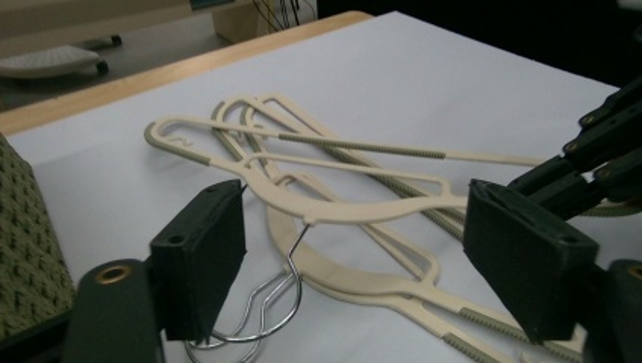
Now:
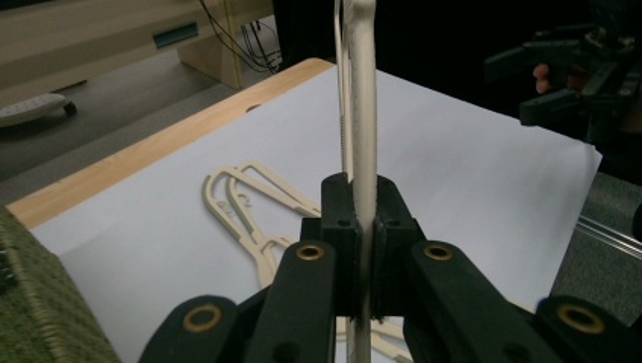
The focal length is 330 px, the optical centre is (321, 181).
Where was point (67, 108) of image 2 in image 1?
[99, 66]
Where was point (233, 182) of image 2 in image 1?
[251, 112]
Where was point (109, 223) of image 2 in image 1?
[99, 139]
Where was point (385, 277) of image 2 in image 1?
on the gripper
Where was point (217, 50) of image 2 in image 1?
[252, 23]
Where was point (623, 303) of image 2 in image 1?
out of view
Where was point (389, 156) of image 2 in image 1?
[440, 104]
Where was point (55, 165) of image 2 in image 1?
hidden
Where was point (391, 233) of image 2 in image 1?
on the gripper
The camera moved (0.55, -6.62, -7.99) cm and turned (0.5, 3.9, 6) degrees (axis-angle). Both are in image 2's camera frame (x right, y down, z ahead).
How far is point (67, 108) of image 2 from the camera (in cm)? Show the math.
Match in image 1: (99, 66)
Lens distortion: small
With the camera's turn undone = (99, 66) rotated by (-0.5, -3.9, -6) degrees = (54, 90)
Parallax in y = 90 - 108 = -18 px
Pixels from centre = 90 - 181 = -91 px
Depth = (focal length × move down - pixels from centre × move ahead) / parallax = (330 × (-6.62) - (-91) × (-7.99)) / (-18) = (-2184.6 - 727.09) / (-18) = -2911.69 / (-18) = 161.8 cm
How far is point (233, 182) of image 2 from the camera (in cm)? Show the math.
Match in image 1: (251, 112)
Lens distortion: small
With the camera's turn undone = (251, 112) rotated by (-0.5, -3.9, -6) degrees = (220, 123)
Parallax in y = 123 - 182 = -59 px
Pixels from centre = 123 - 181 = -58 px
Depth = (focal length × move down - pixels from centre × move ahead) / parallax = (330 × (-6.62) - (-58) × (-7.99)) / (-59) = (-2184.6 - 463.42) / (-59) = -2648.02 / (-59) = 44.9 cm
